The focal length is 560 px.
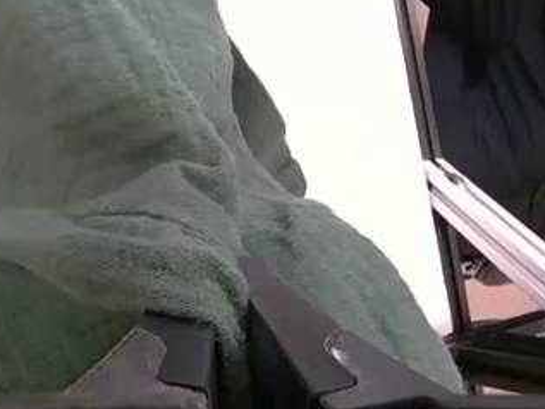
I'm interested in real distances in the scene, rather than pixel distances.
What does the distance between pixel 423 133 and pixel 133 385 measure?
33.5 centimetres

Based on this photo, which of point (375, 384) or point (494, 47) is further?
point (494, 47)

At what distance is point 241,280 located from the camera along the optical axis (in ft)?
0.296

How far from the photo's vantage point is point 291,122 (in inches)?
12.06

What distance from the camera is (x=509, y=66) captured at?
2.443 ft

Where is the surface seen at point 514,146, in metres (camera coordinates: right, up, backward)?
(0.288, 0.071, -0.735)

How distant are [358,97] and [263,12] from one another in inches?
2.96

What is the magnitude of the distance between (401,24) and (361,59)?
47 millimetres

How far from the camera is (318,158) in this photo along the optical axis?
0.314 metres

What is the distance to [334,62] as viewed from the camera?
13.01 inches

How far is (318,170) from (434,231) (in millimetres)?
88

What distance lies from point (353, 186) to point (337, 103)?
0.157 feet

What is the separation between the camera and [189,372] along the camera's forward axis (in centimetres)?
6.2

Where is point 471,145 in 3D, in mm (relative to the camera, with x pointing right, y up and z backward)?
(245, 75, -750)

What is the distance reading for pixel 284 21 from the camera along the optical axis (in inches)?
12.34

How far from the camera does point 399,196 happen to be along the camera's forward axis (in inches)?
13.55

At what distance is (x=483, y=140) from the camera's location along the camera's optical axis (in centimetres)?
75.1

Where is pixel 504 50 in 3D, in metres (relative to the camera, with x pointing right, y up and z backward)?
(0.284, 0.193, -0.748)

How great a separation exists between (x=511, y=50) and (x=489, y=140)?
11.3 cm
